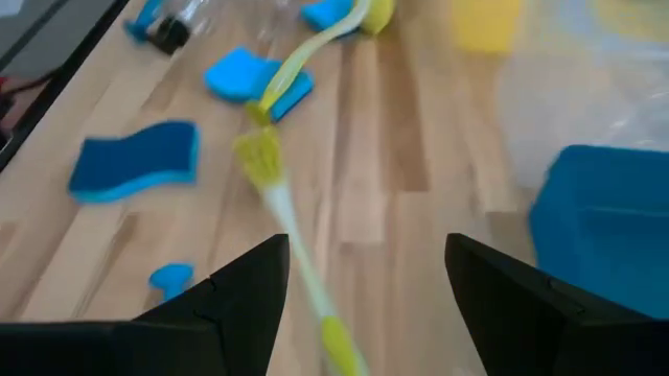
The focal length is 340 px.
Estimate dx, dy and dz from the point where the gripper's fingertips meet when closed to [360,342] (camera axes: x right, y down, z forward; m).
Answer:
(0.003, 0.087, 0.123)

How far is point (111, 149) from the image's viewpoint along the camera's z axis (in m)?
0.314

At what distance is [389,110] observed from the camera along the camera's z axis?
1.172 ft

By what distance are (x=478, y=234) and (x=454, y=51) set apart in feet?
0.810

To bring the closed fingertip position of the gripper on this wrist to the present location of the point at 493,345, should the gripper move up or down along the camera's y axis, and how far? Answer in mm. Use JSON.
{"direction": "down", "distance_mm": 19}

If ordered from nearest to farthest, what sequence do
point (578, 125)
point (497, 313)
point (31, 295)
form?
point (497, 313) → point (31, 295) → point (578, 125)

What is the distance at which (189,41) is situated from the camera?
0.434 m

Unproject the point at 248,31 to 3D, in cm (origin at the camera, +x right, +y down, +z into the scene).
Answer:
(-12.1, -20.4, 44.2)

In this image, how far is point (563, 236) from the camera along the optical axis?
0.220 m

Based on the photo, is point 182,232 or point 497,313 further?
point 182,232

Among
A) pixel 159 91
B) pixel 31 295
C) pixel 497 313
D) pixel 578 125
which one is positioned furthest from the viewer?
pixel 159 91

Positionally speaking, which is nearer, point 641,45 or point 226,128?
point 226,128

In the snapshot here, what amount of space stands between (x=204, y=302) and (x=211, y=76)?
35.4cm

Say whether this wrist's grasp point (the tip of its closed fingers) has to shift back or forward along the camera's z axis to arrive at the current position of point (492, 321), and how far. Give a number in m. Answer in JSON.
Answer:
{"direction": "back", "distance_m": 0.029}

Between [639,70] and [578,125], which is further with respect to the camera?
[639,70]

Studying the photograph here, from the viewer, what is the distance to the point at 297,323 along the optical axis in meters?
0.241

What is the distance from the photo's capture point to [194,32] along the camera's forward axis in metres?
0.445

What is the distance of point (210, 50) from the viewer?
0.422m

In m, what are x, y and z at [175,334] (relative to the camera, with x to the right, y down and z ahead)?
(-0.022, 0.020, 0.045)

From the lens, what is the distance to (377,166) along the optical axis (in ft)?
1.036

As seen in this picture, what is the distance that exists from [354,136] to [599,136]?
0.241 meters

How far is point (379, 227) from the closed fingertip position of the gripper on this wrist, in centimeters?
17.3

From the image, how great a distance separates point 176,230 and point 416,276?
0.199m

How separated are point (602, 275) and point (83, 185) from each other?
0.429 metres

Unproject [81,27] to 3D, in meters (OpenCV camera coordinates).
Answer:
(-0.354, -0.219, 0.458)

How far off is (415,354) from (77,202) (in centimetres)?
31.0

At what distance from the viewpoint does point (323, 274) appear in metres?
0.259
